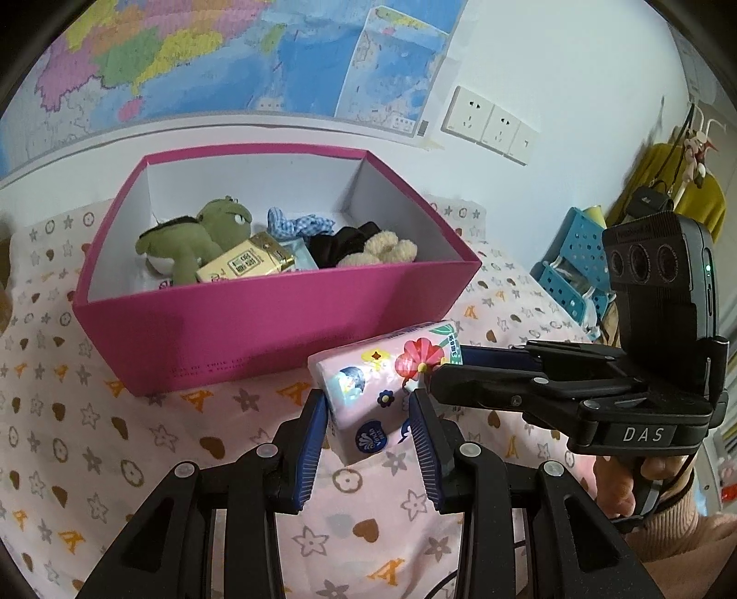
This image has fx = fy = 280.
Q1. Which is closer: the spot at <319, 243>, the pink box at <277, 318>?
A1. The pink box at <277, 318> is in front.

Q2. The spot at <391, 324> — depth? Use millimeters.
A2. Roughly 233 millimeters.

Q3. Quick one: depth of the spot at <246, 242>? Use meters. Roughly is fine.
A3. Looks like 0.22 meters.

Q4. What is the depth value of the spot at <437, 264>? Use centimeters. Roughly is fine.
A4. Roughly 19 centimeters from the viewpoint.

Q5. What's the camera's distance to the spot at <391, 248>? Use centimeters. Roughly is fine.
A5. Looks like 25 centimeters.

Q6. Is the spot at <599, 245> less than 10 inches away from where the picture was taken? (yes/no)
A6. no

